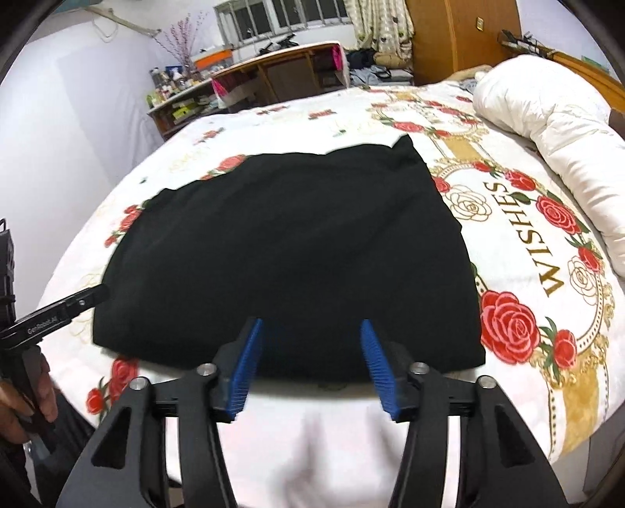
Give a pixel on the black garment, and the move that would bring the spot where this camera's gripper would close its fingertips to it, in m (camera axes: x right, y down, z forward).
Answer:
[281, 250], offset (-0.028, -0.048, 0.092)

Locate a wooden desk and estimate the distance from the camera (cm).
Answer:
(281,66), 144.7 cm

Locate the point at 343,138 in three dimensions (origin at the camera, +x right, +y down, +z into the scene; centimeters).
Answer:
(8.7, -32.4, 56.9)

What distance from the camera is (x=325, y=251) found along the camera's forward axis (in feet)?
0.702

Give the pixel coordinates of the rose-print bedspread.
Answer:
[527,273]

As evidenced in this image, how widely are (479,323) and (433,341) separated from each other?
0.164 feet

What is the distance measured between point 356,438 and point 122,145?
2.008m

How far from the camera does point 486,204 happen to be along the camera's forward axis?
1.076ft

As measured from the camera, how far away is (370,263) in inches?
7.96

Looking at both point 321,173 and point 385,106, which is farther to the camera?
point 385,106

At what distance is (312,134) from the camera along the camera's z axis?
2.072 ft

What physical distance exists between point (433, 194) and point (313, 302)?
0.185 meters

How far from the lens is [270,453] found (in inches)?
6.82

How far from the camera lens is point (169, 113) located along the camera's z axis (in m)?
1.484

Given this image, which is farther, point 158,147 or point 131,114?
point 158,147

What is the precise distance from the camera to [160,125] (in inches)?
59.27

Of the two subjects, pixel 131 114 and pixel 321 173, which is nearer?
pixel 321 173

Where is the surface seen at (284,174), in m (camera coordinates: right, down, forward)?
(-0.033, -0.110, 0.289)

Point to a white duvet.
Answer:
(554,113)

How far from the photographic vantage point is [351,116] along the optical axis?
702mm

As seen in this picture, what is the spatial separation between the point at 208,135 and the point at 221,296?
101.2 cm
